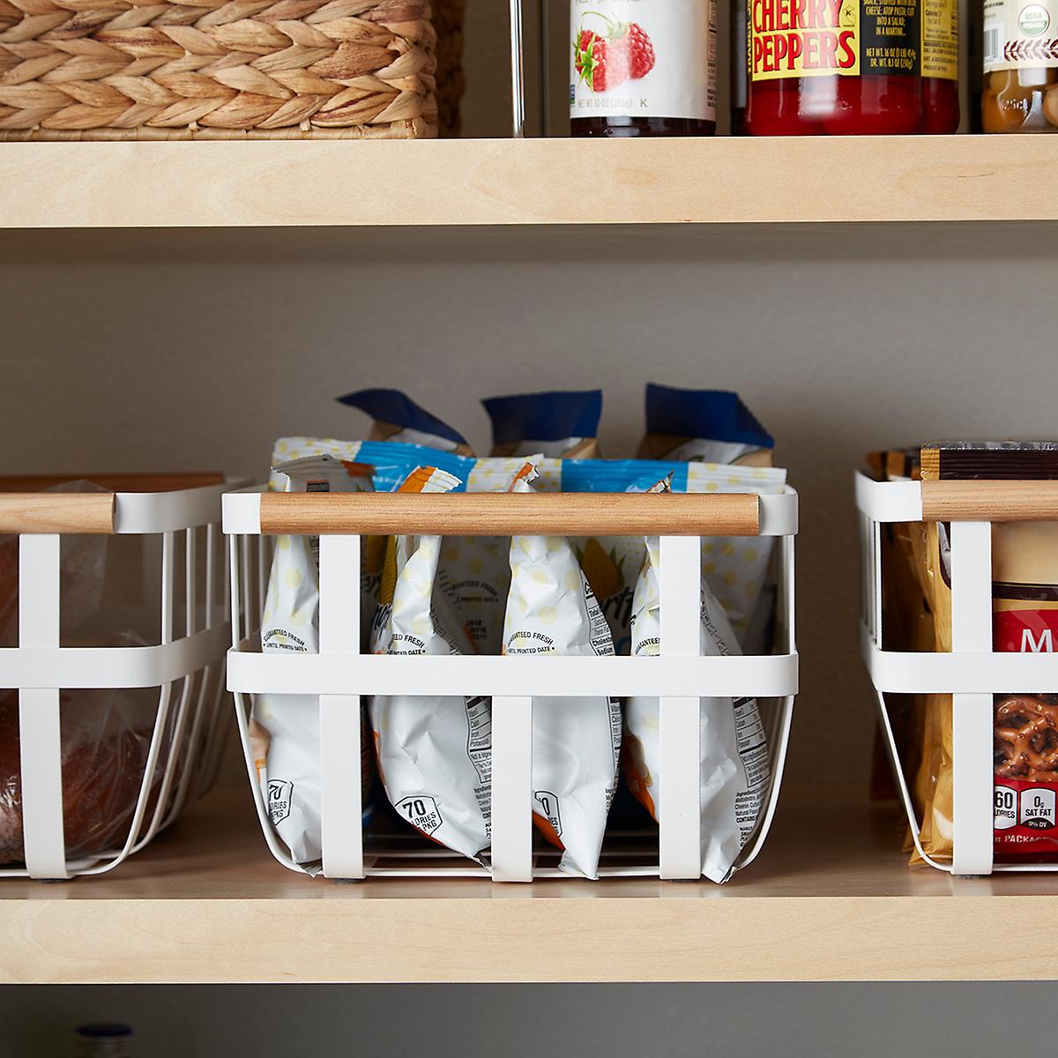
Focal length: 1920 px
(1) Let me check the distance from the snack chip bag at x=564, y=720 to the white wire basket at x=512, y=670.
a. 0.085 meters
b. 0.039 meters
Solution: b
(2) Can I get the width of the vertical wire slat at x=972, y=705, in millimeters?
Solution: 18 millimeters.
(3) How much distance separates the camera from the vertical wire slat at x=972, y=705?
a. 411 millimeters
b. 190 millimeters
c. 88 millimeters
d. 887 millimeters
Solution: d
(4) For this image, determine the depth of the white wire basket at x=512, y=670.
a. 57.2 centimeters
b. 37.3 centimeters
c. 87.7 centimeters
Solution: c
